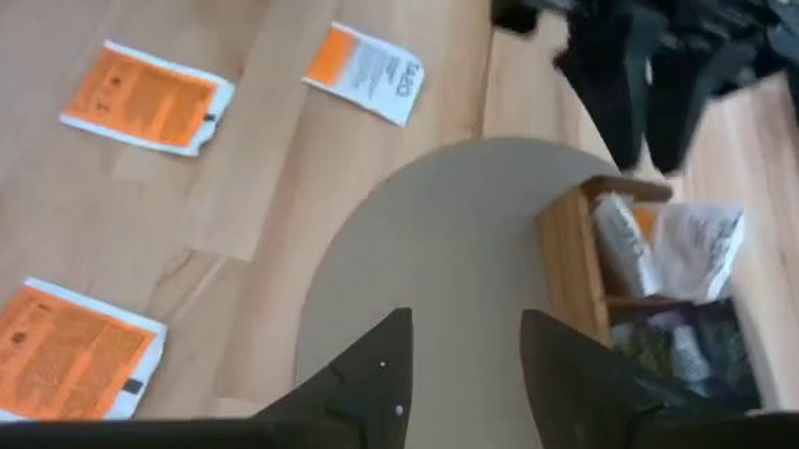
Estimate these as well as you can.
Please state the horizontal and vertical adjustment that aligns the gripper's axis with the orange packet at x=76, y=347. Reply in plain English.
The sideways and vertical offset from the gripper's axis to the orange packet at x=76, y=347 is 19.0 cm left and 6.9 cm down.
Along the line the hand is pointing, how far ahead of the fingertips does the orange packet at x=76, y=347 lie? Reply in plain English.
Along the gripper's pointing direction, the orange packet at x=76, y=347 lies ahead of the fingertips by 9.7 cm.
